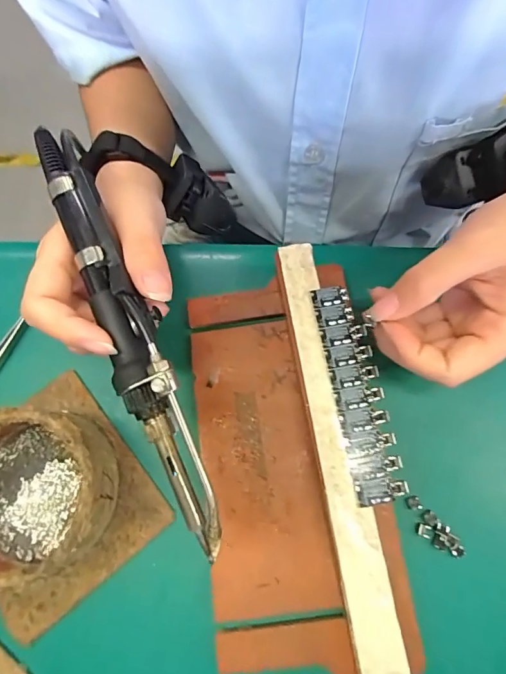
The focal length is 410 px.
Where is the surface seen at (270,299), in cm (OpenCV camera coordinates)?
(1.1, -2.3, 25.5)

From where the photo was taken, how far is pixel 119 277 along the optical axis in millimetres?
183

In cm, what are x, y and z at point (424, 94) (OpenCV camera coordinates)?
(8.8, -12.4, 20.9)

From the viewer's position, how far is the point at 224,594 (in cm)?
21.1

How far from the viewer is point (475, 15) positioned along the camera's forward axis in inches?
7.18

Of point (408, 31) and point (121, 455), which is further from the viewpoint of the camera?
point (121, 455)

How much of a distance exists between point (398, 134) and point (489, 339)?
123mm

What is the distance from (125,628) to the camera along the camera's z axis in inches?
8.95

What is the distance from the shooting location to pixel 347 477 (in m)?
0.193

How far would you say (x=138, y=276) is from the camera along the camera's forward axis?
18.4 centimetres

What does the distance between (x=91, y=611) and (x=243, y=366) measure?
0.161 meters

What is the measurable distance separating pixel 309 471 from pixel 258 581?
6.2 centimetres

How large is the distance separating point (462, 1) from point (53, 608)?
1.166 ft

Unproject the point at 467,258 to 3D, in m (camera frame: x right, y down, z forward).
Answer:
(0.097, -0.036, 0.186)

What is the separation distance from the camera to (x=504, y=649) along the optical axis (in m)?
0.207

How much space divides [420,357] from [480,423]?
8.0 centimetres

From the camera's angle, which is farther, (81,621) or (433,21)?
(81,621)

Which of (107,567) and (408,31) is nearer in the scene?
(408,31)

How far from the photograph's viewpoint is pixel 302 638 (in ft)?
0.676

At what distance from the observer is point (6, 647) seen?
0.702 ft

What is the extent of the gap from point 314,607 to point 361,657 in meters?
0.036
